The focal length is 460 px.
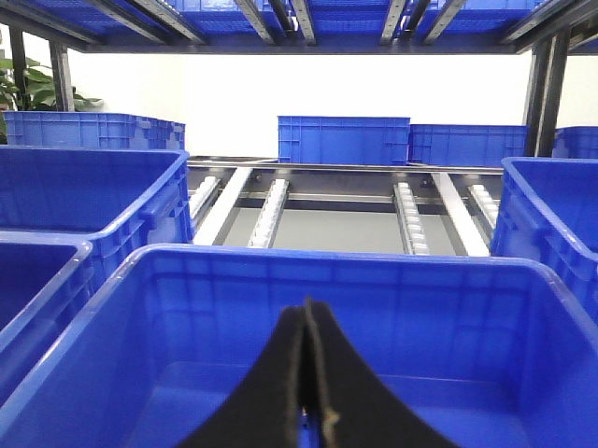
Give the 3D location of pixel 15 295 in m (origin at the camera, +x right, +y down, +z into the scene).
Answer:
(-0.334, 0.094, 0.537)

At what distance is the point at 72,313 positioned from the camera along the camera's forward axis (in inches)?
17.99

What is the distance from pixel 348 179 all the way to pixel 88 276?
28.00 inches

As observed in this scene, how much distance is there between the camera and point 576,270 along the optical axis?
489 mm

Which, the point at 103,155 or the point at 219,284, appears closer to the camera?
the point at 219,284

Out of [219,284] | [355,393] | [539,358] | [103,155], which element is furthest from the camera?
[103,155]

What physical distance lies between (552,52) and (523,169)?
109.6 cm

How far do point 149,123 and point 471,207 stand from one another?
120.6 cm

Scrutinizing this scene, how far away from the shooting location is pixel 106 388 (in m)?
0.41

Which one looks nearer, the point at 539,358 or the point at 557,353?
the point at 557,353

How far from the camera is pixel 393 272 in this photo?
1.537 ft

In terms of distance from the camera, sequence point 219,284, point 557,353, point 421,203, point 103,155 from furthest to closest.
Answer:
point 421,203, point 103,155, point 219,284, point 557,353

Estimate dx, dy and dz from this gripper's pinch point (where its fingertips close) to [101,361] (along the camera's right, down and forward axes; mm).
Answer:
(-177, 98, 287)

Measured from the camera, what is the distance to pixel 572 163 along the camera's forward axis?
71.2 cm

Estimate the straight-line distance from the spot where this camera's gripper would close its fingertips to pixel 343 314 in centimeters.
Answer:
38.9

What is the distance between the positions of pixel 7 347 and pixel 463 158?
1521mm

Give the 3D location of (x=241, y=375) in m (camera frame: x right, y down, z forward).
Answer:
(-0.070, 0.186, 0.530)

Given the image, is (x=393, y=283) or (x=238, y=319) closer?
(x=393, y=283)

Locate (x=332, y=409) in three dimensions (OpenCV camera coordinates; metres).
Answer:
(0.005, 0.030, 0.071)

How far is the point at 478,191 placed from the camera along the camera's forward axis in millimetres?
1013

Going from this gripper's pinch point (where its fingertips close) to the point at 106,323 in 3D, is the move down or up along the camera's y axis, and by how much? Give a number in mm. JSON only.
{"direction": "down", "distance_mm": 66}

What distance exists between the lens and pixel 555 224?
530mm

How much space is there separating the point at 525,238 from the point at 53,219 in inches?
31.87

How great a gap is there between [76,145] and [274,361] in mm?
1631

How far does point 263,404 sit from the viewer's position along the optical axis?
73 millimetres

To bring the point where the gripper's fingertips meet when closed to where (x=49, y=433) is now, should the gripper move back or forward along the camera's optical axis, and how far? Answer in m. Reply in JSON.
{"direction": "forward", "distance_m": 0.215}

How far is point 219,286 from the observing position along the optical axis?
49.8 cm
